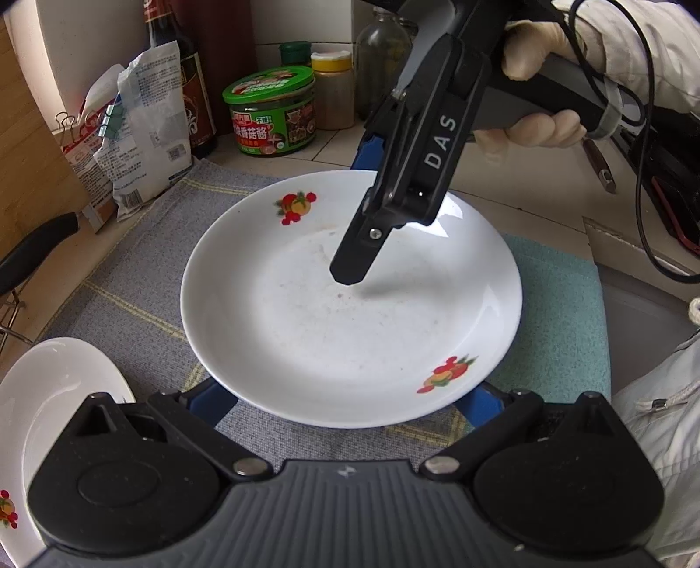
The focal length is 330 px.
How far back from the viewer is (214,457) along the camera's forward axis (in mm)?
63

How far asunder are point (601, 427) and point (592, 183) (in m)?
0.405

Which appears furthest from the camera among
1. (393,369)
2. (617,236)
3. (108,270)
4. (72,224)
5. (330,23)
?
(330,23)

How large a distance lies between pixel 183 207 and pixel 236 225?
0.136m

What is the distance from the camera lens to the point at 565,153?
0.369 m

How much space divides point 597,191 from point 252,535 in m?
0.466

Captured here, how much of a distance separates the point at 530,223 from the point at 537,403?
23.9 cm

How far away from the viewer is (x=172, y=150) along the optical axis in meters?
0.278

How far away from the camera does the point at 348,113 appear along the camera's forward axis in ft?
1.174

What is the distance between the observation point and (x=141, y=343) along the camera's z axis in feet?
0.648

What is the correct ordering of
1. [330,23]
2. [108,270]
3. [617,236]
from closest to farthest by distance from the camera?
[108,270] < [617,236] < [330,23]

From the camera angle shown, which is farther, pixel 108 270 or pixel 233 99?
pixel 233 99

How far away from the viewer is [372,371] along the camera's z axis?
151mm

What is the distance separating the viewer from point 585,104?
0.421 ft

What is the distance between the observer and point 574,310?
0.688ft

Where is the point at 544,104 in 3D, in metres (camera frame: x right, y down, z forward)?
(0.108, -0.103, 0.134)

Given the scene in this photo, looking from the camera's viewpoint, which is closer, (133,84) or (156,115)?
(133,84)

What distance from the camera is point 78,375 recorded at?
16.0 centimetres

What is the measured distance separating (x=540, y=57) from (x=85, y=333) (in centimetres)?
35.5

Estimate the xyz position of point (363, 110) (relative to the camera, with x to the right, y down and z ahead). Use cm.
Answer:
(2.0, -23.4, 37.5)

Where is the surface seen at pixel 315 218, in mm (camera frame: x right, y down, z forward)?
(-21, -49, 213)

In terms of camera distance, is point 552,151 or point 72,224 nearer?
point 72,224

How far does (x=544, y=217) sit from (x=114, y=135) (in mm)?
429
